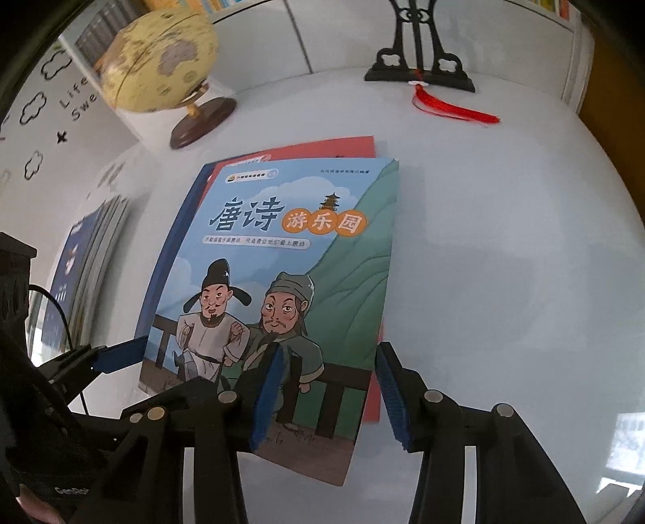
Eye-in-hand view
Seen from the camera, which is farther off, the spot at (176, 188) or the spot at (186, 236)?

spot at (176, 188)

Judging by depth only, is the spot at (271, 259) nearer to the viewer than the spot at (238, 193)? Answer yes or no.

yes

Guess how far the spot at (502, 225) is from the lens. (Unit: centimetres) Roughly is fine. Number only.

14

